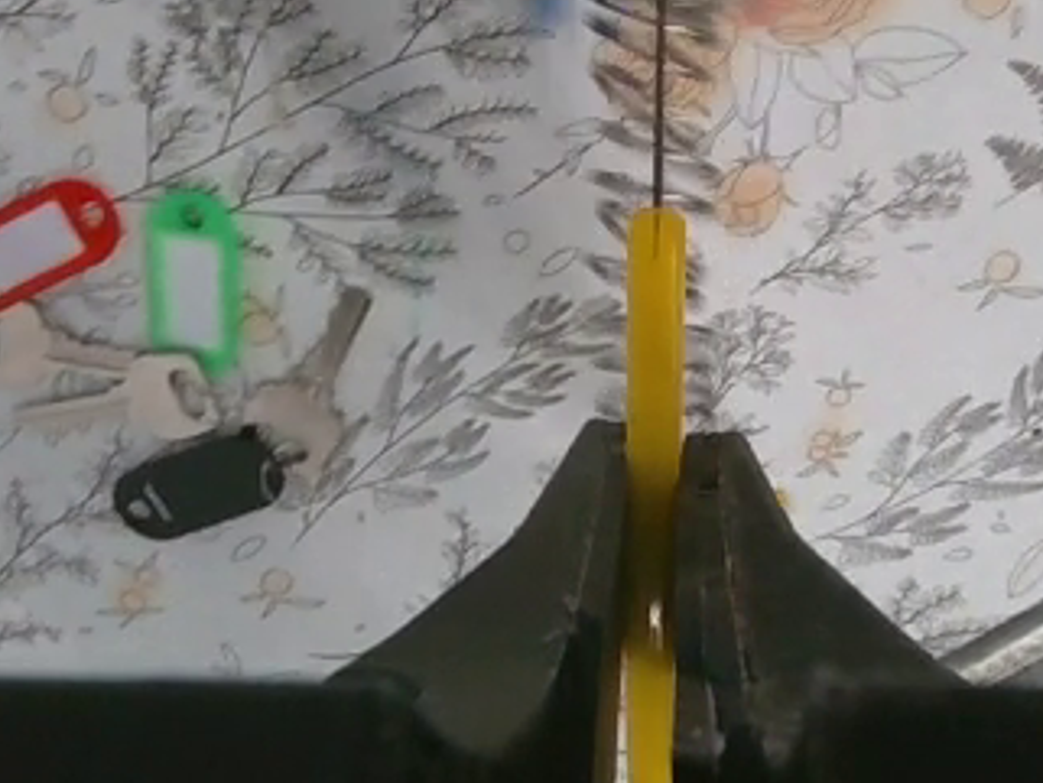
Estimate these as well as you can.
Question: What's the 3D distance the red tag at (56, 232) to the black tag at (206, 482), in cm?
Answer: 7.3 cm

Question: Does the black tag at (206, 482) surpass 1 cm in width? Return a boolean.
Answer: True

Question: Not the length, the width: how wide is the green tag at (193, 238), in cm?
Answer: 2.4 cm

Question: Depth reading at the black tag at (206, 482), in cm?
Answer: 32.4 cm

